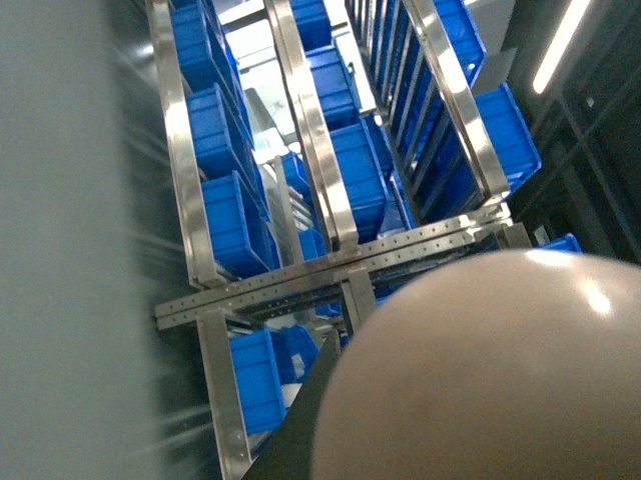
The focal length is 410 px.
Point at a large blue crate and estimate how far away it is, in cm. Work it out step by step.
Pixel: (359, 167)
Edges: (345, 186), (382, 176)
Span in pixels = √((382 - 345)² + (186 - 176)²) = 38 px
Physical span ≈ 13.6 cm
Depth = focal length · physical span / span in pixels = 410 · 13.6 / 38 = 146.7 cm
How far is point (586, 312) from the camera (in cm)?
6.2
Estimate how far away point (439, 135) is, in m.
1.693
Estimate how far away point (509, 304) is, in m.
0.065
